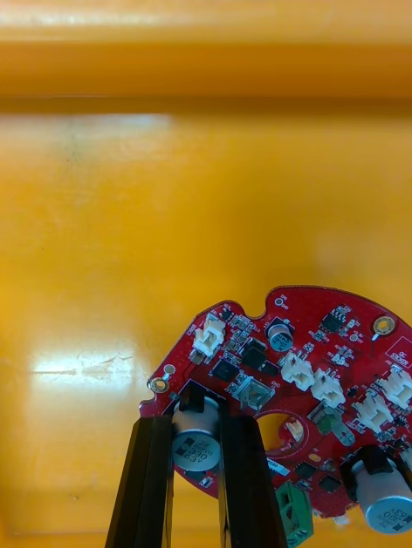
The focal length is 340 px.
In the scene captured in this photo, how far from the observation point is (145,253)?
15.8 cm

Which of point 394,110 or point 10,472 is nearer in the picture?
point 394,110

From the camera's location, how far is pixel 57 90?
0.125 m

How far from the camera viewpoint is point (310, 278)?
0.166 metres

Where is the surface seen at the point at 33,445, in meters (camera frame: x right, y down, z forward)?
(-0.102, 0.102, 0.201)

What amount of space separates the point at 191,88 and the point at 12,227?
0.098 meters

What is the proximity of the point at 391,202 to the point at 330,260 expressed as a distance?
0.120 ft

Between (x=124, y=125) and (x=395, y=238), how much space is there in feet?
0.431

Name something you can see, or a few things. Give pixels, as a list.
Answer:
- board (301,378)

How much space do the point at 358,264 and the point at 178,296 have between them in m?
0.087

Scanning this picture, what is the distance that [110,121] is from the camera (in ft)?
0.443

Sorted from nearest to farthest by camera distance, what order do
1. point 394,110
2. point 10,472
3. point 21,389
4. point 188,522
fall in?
point 394,110 < point 21,389 < point 10,472 < point 188,522

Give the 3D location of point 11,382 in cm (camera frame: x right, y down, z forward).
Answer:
(-10.5, 5.9, 18.3)

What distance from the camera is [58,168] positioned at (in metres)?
0.141

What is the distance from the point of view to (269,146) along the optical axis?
0.142 m

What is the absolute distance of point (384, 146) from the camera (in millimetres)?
144

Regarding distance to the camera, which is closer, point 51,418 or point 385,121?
point 385,121

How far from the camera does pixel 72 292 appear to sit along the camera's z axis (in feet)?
0.537
